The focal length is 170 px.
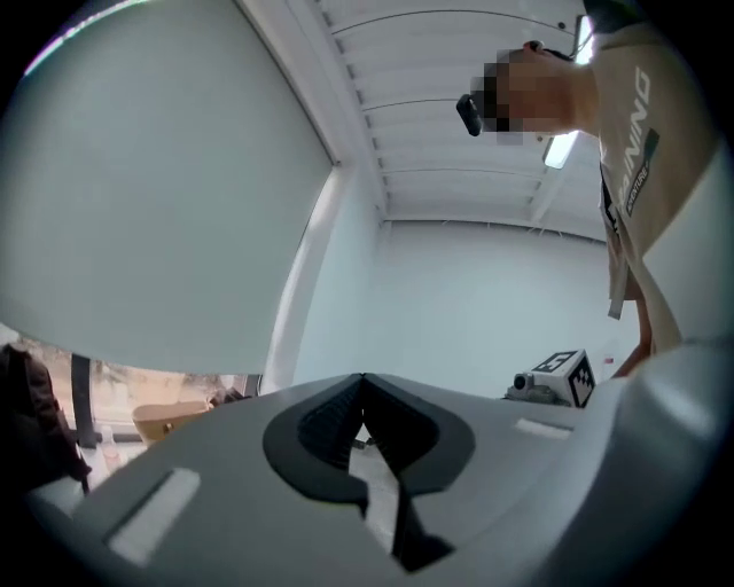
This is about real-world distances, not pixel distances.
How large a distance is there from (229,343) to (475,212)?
2728 mm

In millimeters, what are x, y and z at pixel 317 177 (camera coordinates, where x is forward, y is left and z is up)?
(1221, 381, 929)

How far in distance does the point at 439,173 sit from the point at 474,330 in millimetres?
1726

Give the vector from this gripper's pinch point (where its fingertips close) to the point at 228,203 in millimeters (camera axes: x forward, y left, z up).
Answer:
(522, 638, 467)

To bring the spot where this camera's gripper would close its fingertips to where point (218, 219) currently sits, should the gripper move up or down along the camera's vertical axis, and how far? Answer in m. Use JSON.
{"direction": "up", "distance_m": 0.378}

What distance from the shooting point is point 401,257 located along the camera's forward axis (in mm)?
2055

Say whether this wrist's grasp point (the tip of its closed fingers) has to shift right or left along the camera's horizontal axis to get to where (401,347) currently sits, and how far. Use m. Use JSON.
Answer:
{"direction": "right", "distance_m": 0.382}

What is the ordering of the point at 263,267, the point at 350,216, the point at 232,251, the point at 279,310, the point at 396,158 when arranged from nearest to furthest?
the point at 232,251, the point at 263,267, the point at 279,310, the point at 350,216, the point at 396,158

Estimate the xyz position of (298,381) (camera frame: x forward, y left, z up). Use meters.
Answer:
(0.903, 0.380, -0.516)

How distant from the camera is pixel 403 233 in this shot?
7.096ft

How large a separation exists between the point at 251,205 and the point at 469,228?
2322 millimetres

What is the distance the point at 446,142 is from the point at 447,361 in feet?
7.029

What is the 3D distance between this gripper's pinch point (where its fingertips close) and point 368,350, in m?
1.786

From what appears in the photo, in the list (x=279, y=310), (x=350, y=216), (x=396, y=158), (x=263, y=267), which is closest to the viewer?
(x=263, y=267)

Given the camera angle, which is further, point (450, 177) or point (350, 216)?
point (450, 177)

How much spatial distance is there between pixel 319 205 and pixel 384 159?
0.998 m

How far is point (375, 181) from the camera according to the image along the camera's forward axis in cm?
167.7

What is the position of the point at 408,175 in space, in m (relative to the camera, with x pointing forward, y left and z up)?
(1.727, -0.505, 1.326)

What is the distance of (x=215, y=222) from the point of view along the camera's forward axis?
590 millimetres

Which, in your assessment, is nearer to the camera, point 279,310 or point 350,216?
point 279,310

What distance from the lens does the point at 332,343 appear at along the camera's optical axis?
1.245 meters

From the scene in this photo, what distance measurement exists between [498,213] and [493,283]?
3.101 ft

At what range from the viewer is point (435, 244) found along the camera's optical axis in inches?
79.07

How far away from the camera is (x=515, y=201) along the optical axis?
1.520 meters

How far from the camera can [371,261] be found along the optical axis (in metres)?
1.923

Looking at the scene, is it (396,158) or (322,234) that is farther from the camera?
(396,158)

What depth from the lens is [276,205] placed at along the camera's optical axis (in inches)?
36.06
